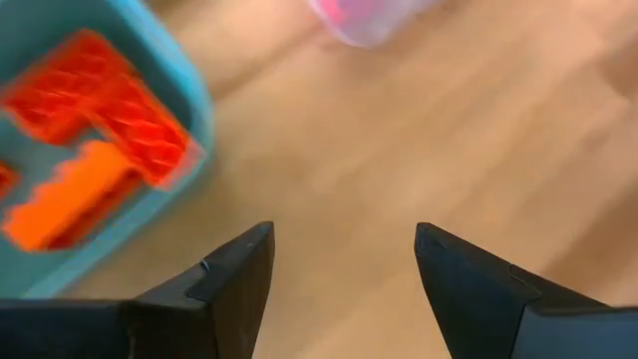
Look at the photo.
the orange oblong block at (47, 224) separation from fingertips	16 centimetres.
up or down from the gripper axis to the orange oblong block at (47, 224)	Down.
